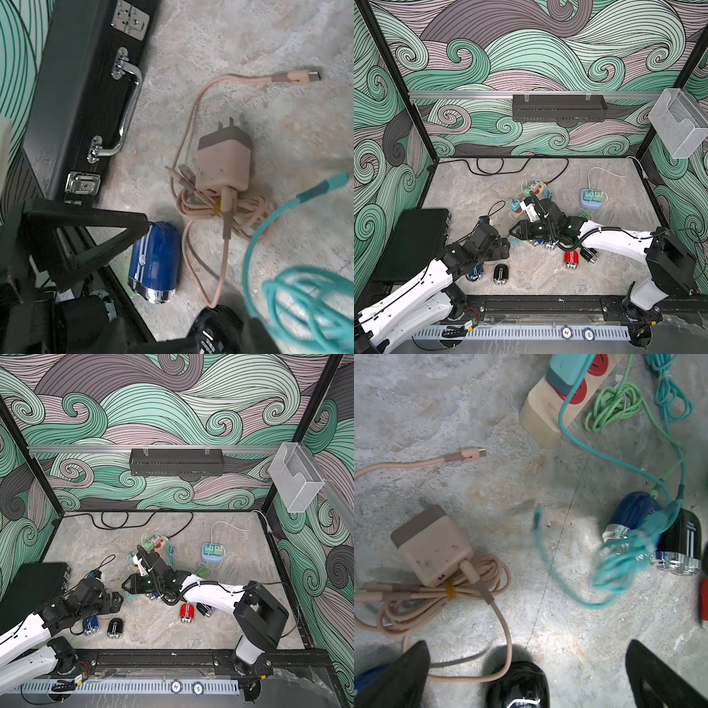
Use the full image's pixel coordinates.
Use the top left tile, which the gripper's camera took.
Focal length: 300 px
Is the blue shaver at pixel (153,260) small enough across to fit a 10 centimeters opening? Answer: yes
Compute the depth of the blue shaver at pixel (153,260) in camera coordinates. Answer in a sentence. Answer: The blue shaver at pixel (153,260) sits 28.7 centimeters from the camera.
